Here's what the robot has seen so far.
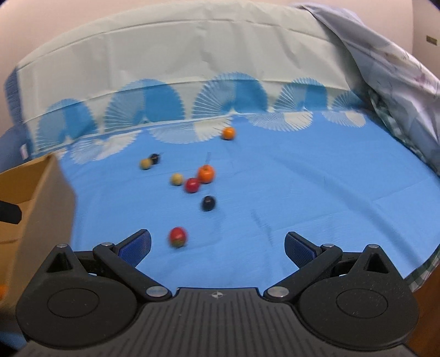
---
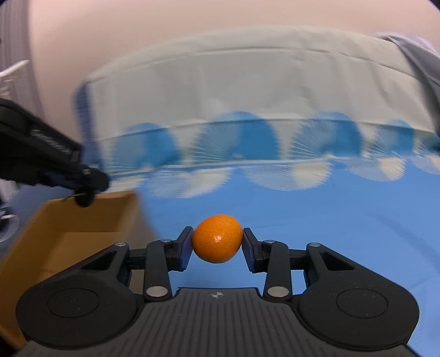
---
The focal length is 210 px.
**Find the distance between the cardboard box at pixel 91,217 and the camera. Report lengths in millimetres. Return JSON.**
{"answer_mm": 400}

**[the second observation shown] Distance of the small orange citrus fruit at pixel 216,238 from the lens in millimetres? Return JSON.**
{"answer_mm": 125}

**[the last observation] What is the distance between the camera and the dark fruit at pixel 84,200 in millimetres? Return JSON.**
{"answer_mm": 166}

